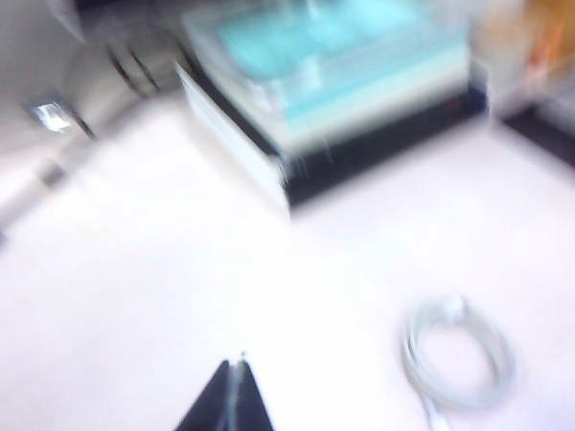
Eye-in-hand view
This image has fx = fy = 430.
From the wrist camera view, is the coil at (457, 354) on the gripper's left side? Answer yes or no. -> no
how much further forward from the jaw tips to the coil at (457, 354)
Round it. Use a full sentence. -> In the pointing direction, the distance still to close between the jaws and the coil at (457, 354) is 17 centimetres.
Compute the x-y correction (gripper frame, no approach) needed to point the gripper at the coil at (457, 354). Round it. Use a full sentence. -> The alignment correction needed for the coil at (457, 354) in the gripper frame is 14 centimetres to the right and 18 centimetres down.
